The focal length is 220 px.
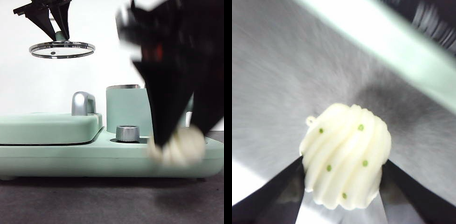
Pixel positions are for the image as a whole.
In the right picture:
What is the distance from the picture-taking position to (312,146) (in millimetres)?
103

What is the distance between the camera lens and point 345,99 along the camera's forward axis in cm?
17.8

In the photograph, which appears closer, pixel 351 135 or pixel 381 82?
pixel 351 135

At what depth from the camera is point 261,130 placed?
0.19 meters

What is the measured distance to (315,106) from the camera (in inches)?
7.13

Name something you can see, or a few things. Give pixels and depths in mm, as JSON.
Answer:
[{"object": "ridged shell-shaped bun", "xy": [346, 156], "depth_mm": 100}]

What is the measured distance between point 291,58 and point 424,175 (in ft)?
0.48

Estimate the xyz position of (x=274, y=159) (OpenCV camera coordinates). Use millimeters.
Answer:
(-62, 43, 193)

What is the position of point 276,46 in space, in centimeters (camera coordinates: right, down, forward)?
(-5.5, -5.3, 17.4)

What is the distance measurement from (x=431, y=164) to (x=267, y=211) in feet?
0.49

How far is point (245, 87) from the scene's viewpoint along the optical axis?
182mm

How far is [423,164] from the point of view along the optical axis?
183 millimetres

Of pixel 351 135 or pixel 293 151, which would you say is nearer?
pixel 351 135

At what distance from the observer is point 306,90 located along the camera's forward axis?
0.588 ft

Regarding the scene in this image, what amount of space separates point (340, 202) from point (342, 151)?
24 millimetres

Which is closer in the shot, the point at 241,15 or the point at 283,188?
the point at 283,188

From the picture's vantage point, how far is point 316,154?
4.01 inches

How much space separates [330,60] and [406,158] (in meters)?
0.10
